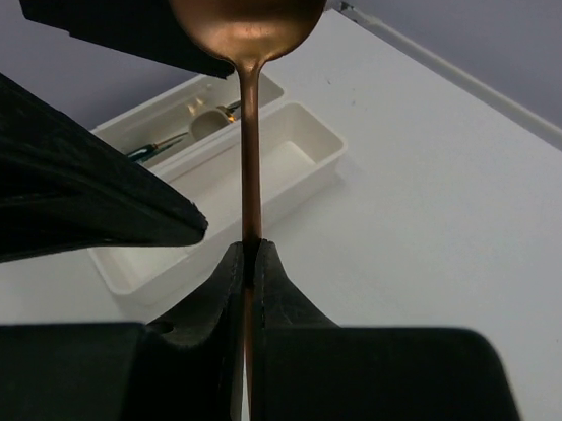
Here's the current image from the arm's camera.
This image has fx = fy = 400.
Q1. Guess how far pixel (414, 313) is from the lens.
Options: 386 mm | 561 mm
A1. 386 mm

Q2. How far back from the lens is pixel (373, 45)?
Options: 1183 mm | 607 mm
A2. 607 mm

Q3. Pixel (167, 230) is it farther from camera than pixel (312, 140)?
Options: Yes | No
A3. No

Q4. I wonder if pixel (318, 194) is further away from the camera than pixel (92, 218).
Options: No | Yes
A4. Yes

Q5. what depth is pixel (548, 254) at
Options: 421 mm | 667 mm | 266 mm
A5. 421 mm

